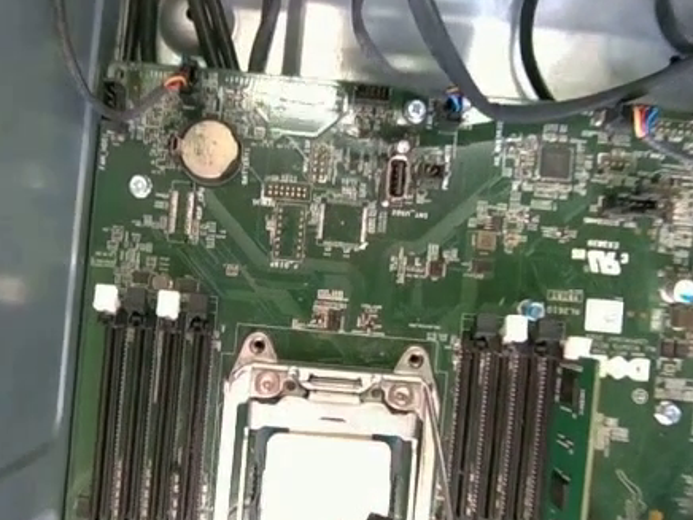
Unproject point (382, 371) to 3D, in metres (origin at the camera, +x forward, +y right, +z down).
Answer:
(0.221, 0.012, 0.039)

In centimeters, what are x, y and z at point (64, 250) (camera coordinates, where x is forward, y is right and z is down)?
(20.5, -9.4, -0.3)

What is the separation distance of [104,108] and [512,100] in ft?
0.482

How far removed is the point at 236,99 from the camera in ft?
0.741

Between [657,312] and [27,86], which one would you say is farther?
[657,312]

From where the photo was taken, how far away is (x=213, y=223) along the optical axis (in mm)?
222

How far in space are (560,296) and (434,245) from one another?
49 mm

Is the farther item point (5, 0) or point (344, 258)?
point (344, 258)

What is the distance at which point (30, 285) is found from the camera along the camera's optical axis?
0.592 feet

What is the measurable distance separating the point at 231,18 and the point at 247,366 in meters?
0.133

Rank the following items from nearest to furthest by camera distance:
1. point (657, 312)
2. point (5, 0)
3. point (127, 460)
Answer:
point (5, 0) < point (127, 460) < point (657, 312)

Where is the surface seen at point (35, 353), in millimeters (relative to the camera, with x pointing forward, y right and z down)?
(187, -95, 29)

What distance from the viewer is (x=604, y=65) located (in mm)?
250

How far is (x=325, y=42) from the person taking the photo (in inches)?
9.59

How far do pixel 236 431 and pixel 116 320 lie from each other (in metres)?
0.056

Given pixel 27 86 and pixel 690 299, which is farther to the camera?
pixel 690 299

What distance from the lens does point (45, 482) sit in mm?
199

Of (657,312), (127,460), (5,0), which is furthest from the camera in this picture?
(657,312)

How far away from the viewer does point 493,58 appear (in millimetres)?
248

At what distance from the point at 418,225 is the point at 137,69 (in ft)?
0.374

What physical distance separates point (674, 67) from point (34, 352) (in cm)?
22.9

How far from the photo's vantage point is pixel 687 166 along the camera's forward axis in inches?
9.26

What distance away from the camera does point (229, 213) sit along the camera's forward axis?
22.3cm
